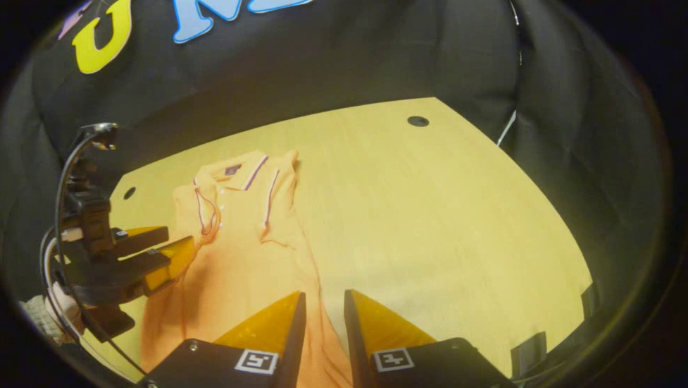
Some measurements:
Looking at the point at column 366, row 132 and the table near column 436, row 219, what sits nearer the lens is the table near column 436, row 219.
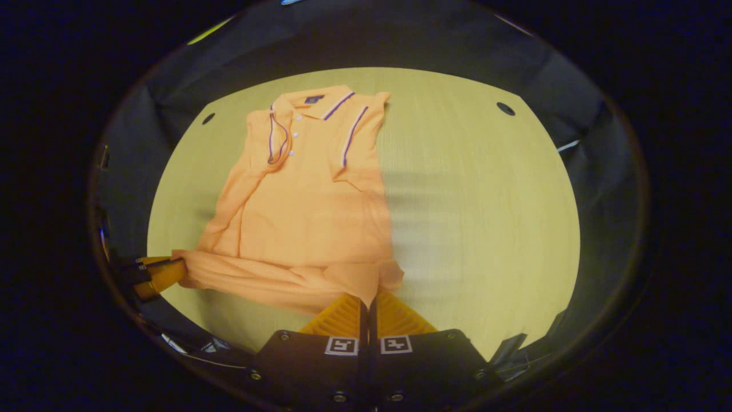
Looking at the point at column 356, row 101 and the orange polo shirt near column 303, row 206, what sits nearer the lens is the orange polo shirt near column 303, row 206.
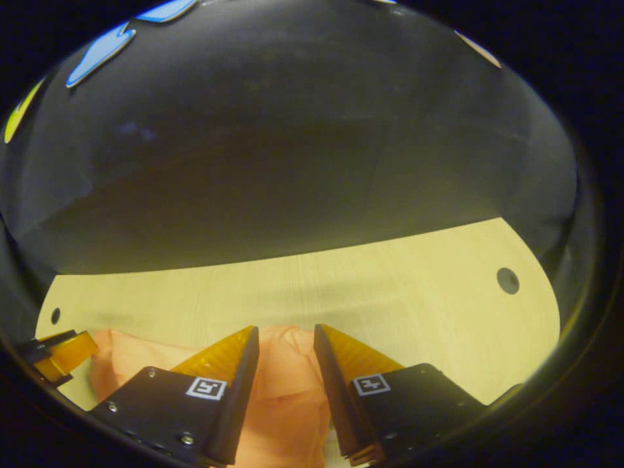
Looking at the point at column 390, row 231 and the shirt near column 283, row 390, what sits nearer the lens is the shirt near column 283, row 390.
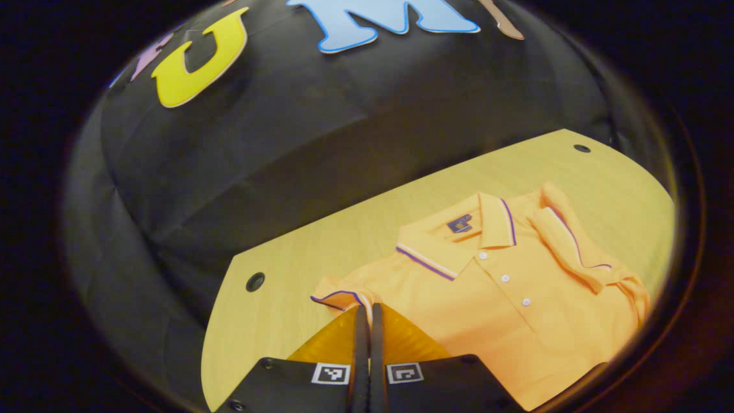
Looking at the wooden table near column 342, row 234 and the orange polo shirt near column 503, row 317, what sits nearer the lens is the orange polo shirt.
